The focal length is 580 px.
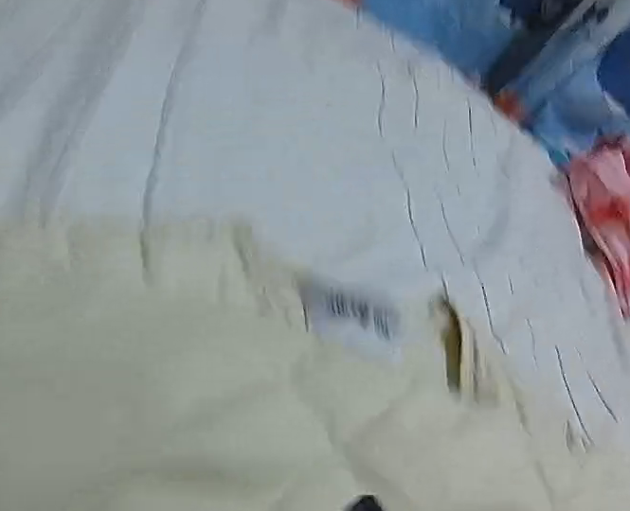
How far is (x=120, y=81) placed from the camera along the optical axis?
15.82 inches

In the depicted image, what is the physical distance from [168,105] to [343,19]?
460mm

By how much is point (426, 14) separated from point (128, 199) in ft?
2.567

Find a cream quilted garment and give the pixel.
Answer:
[162, 409]

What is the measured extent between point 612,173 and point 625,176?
0.029m

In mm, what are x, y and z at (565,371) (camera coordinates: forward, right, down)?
(524, 248, 99)

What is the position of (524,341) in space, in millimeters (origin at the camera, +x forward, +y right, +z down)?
(506, 194, 69)

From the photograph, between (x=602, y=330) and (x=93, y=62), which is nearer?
(x=93, y=62)

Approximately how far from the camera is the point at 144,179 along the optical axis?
0.341 m

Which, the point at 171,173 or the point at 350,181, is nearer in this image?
the point at 171,173

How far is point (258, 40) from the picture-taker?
1.938 ft

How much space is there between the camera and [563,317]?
1.970 ft

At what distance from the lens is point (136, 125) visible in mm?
375

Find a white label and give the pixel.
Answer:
[351, 319]

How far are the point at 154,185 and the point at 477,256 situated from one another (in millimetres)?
331

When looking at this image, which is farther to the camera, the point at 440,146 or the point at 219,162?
the point at 440,146

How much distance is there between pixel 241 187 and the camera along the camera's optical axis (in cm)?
40.0

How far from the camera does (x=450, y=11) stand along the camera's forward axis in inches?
36.92

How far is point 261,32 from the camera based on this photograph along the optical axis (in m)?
0.611
